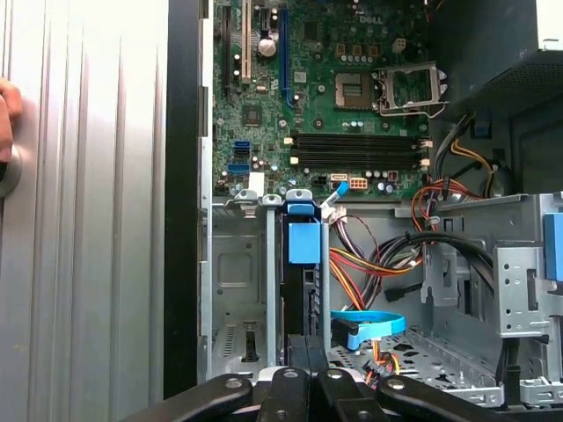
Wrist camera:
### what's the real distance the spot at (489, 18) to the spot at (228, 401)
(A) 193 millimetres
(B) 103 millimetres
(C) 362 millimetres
(C)

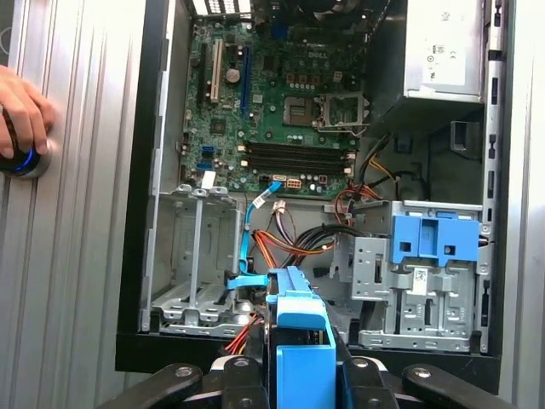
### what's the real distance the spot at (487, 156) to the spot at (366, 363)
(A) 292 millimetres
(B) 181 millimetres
(A)

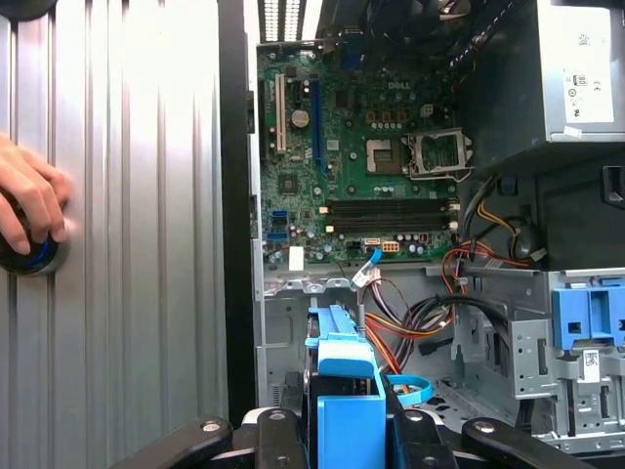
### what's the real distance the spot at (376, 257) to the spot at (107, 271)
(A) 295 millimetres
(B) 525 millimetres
(A)

